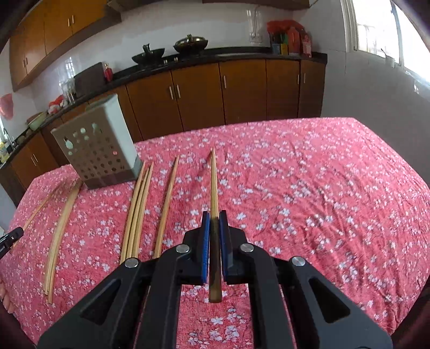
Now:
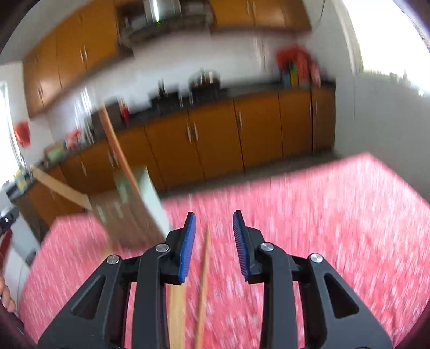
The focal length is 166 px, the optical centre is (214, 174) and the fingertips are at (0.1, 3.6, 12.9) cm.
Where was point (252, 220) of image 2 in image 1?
[225, 152]
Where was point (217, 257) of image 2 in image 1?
[182, 184]
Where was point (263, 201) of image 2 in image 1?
[239, 137]
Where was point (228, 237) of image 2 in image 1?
[197, 166]
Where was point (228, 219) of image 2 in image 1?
[199, 151]
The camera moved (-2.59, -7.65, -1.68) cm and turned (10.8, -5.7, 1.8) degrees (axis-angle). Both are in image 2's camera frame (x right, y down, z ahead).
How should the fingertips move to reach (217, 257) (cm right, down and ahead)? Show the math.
Same point in image 1: (182, 184)
Lens distortion: too large to triangulate
Depth ≈ 25.3 cm
Right of the camera ≈ 0.4 cm
Down from the camera ≈ 13.9 cm
Offset = (right, down, depth) - fingertips = (0.4, 13.9, 25.3) - (0.1, 3.6, 12.9) = (0.3, 10.3, 12.4) cm
Between the fingers? no
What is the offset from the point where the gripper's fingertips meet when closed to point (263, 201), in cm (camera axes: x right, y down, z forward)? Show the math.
Same point in image 1: (239, 137)
Lens distortion: too large to triangulate
Depth ≈ 34.8 cm
Right of the camera ≈ 10.6 cm
Down from the camera ≈ 6.0 cm
Offset = (right, down, depth) - fingertips = (10.6, 6.0, 34.8) - (0.1, 3.6, 12.9) = (10.5, 2.4, 21.9) cm
Between the fingers? no
